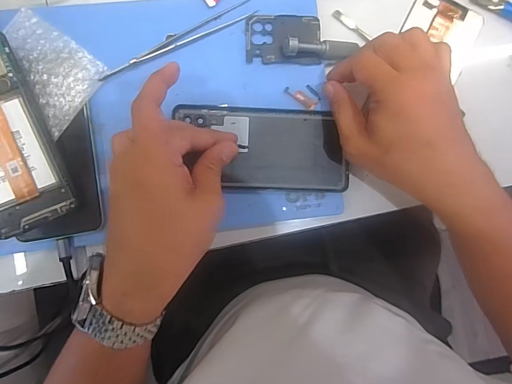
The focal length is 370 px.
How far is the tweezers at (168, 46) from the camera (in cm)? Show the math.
Edges: (100, 82), (254, 11)
Real size across the view ≈ 15.7 cm
Size in the image = √((254 - 100)² + (82 - 11)²) = 170 px
Depth = focal length × real size / size in the image = 370 × 15.7 / 170 = 34.2 cm
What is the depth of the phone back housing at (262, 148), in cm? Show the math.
Edges: (173, 118), (335, 123)
Real size across the view ≈ 15.0 cm
Size in the image = √((335 - 173)² + (123 - 118)²) = 162 px
Depth = focal length × real size / size in the image = 370 × 15.0 / 162 = 34.3 cm
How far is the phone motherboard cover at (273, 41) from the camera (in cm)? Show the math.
Edges: (245, 39), (320, 39)
Real size across the view ≈ 7.1 cm
Size in the image = 320 - 245 = 75 px
Depth = focal length × real size / size in the image = 370 × 7.1 / 75 = 35.0 cm
